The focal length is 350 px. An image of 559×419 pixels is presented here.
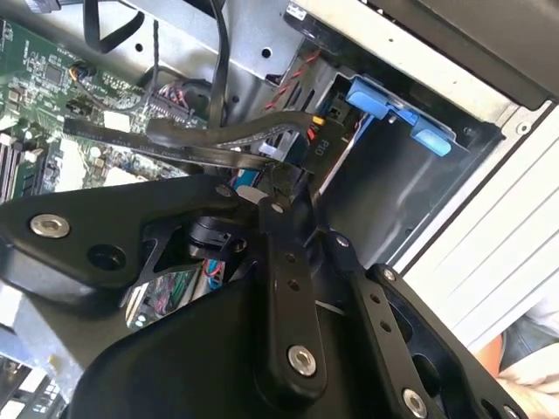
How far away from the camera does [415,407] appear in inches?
2.55

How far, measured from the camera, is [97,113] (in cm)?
27.3

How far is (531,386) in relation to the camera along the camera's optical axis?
60.2cm

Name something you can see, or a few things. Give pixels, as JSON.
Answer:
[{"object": "black flat wire", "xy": [219, 132]}]

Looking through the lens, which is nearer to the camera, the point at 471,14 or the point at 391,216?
the point at 471,14

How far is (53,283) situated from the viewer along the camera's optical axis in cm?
6.4

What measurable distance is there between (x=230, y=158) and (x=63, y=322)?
90mm

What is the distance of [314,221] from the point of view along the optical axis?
0.424 ft

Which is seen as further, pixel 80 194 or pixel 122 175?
pixel 122 175

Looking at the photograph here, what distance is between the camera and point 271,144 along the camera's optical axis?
0.200 meters

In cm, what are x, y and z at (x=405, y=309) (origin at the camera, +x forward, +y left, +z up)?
(10.4, -3.8, -3.1)

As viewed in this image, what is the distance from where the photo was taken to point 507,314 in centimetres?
40.0

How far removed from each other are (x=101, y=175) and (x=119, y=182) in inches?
0.72

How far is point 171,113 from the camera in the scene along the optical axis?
271mm

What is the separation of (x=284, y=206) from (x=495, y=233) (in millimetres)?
310

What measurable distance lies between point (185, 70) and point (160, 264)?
8.44 inches

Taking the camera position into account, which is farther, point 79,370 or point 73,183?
point 73,183

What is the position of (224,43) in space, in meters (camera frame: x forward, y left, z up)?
(0.176, 0.028, 0.085)
